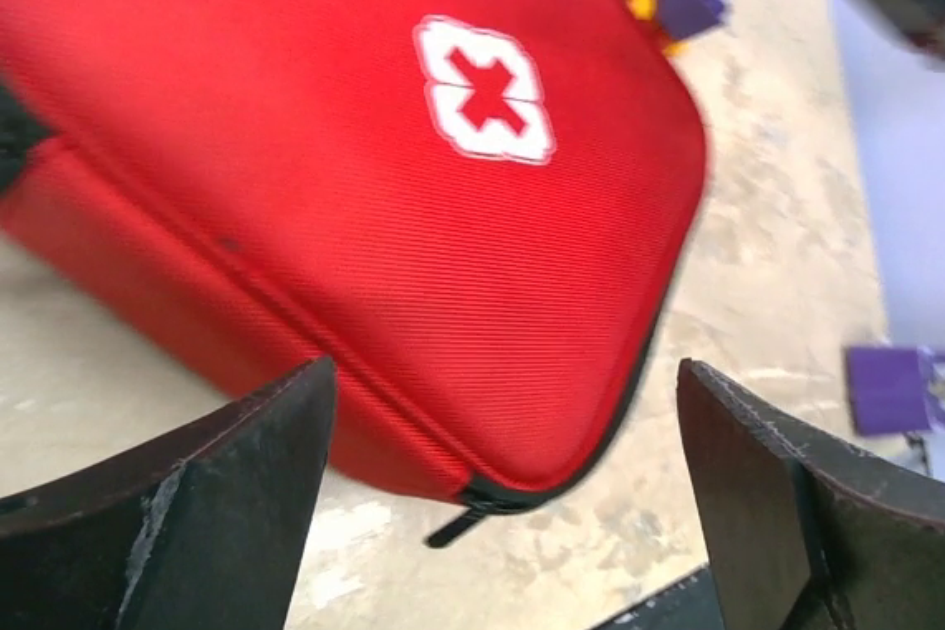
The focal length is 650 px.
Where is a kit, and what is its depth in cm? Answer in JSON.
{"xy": [331, 109], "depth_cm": 19.8}
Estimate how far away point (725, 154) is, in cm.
55.8
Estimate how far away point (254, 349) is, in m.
0.194
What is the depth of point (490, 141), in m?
0.237
